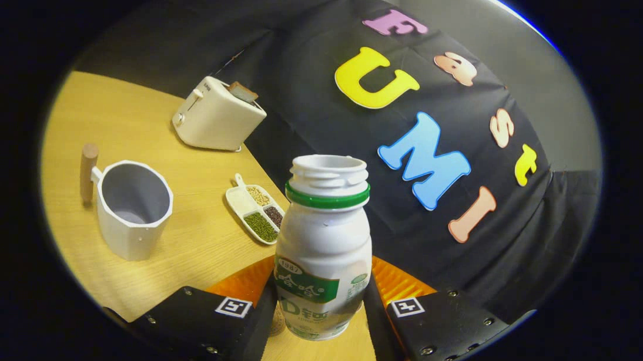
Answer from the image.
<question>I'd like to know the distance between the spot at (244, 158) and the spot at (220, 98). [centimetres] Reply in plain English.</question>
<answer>About 29.6 centimeters apart.</answer>
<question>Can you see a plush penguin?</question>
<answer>No.</answer>
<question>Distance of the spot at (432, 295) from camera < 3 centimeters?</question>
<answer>No.</answer>
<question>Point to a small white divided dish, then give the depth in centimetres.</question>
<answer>(254, 207), 40.5 centimeters</answer>
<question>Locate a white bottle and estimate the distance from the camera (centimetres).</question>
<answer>(324, 238), 8.2 centimeters</answer>
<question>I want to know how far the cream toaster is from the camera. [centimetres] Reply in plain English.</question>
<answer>Depth: 34.6 centimeters.</answer>
